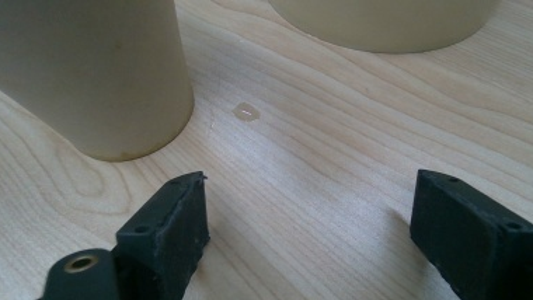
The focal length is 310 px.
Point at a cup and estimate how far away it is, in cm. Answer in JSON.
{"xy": [379, 25], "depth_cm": 13.8}
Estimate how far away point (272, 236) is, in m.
0.104
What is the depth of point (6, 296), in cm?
9.4
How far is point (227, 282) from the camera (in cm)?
9.6
